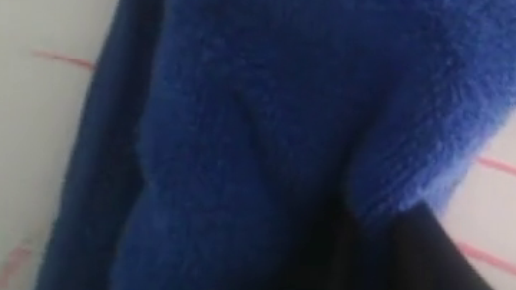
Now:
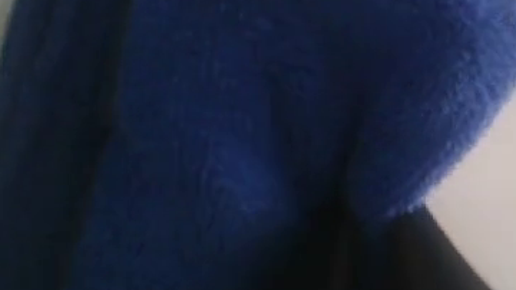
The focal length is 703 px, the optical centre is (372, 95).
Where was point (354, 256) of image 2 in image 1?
on the gripper
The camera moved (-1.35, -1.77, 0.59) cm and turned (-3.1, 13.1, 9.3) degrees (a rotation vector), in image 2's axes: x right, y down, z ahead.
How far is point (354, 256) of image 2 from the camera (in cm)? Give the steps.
In image 1: it moves with the camera, so can't triangulate
Estimated depth ≈ 10.4 cm
